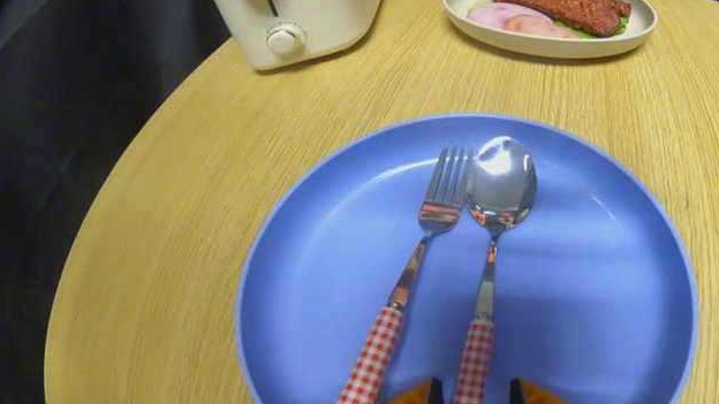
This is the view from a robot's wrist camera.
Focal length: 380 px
Work out whether pixel (228, 222) or pixel (463, 206) is the more distant one. Answer in a sentence.
Pixel (228, 222) is more distant.

I want to know how far pixel (538, 391) is from the camera. Tell me briefly.
10.7 cm.

how far away is pixel (432, 313) from the camera in this shot
Tell me briefly.
Close to 16.3 cm.

